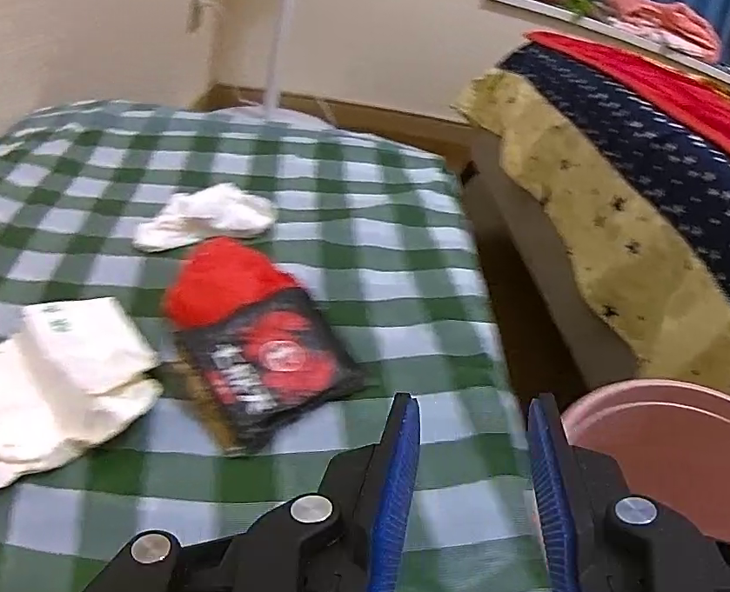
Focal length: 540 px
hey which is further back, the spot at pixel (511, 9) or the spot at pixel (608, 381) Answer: the spot at pixel (511, 9)
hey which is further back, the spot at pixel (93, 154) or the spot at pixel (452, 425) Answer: the spot at pixel (93, 154)
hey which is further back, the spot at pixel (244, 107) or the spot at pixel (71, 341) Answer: the spot at pixel (244, 107)
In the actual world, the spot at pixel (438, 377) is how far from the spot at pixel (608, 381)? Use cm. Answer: 36.6 cm
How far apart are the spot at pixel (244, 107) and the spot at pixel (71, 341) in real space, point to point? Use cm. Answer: 130.9 cm
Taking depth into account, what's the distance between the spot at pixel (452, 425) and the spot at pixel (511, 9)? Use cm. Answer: 149.2 cm
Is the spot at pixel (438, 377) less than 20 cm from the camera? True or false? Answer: false
